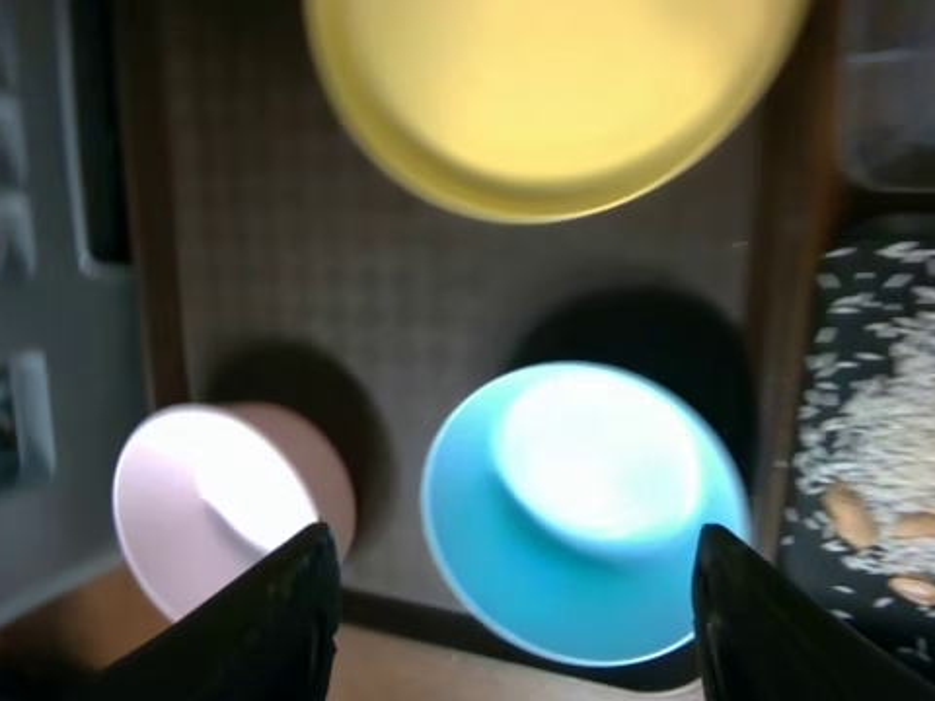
Q: I need to point straight at the blue bowl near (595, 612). How much left/right, how much up/down? Round it.
A: Translate 3 centimetres right and 14 centimetres down.
Q: From the jaws, how far left or right is the yellow plate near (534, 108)? Round it.
A: About 1 centimetre right, I think.
Q: My hand camera: how far up or down to the yellow plate from my aim? Round it.
A: The yellow plate is 5 centimetres up.
